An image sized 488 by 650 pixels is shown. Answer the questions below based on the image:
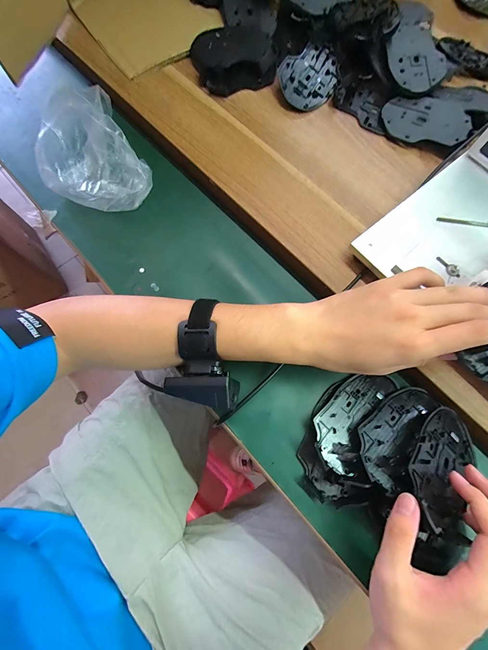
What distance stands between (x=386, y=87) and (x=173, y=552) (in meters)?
0.716

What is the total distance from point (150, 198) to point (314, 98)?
0.270 meters

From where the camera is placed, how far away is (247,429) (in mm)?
301

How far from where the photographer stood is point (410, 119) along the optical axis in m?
0.391

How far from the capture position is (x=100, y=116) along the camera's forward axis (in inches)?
13.38

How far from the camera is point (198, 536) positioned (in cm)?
44.8

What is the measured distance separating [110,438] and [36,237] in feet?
3.852

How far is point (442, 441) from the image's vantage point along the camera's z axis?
10.87 inches

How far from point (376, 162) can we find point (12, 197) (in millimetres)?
1493

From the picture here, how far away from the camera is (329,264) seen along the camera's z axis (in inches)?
13.21

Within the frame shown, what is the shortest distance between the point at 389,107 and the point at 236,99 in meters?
0.211

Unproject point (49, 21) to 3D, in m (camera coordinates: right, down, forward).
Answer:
(-0.316, -0.492, 0.473)

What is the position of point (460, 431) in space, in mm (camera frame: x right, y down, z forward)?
(216, 106, 292)

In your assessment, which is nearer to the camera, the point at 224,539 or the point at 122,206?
the point at 122,206

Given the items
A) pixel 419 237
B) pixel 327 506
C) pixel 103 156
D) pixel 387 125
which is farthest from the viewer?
pixel 387 125

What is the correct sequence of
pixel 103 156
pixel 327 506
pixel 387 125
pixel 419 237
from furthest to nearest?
pixel 387 125 > pixel 103 156 > pixel 419 237 > pixel 327 506

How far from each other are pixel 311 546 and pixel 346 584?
5.7cm

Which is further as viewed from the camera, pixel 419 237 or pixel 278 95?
pixel 278 95

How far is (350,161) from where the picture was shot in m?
0.381

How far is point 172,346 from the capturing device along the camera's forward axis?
0.274 meters

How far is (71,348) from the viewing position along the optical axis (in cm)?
27.7

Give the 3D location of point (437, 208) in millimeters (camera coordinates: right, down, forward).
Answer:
(220, -133, 332)

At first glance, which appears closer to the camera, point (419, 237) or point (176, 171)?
point (419, 237)
